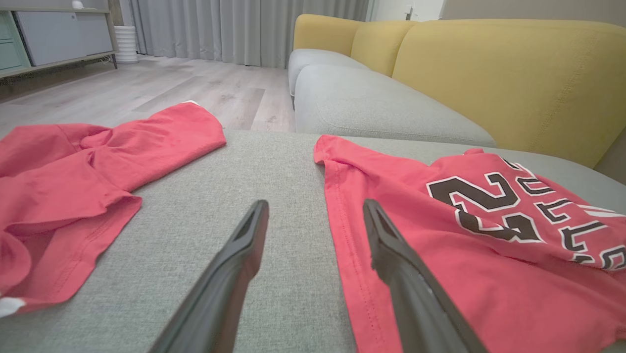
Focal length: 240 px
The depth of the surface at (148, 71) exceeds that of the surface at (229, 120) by 895 mm.
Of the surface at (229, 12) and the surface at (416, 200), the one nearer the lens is the surface at (416, 200).
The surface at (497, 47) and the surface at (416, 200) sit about 899 mm from each other.
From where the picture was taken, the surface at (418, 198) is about 235 mm away.
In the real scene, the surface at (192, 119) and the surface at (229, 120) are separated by 1222 mm, point to point.
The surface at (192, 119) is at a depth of 368 mm.
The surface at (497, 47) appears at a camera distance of 806 mm.
